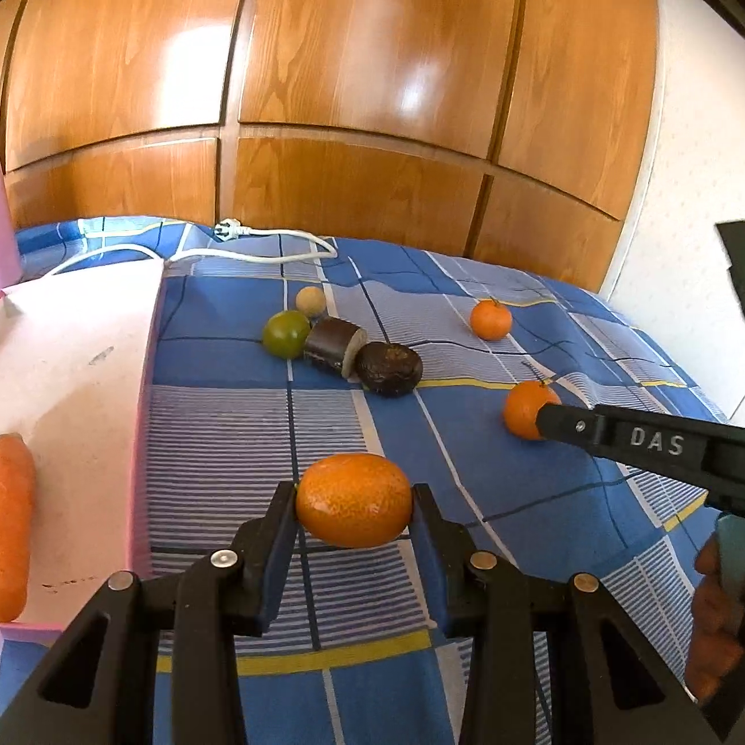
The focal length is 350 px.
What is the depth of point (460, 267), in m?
0.46
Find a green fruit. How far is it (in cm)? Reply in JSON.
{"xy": [286, 332], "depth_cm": 21.8}
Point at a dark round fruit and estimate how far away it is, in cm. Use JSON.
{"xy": [388, 368], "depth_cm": 21.0}
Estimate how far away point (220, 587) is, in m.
0.07
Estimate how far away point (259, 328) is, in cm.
25.3
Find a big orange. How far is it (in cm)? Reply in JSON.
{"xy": [353, 497], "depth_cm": 10.4}
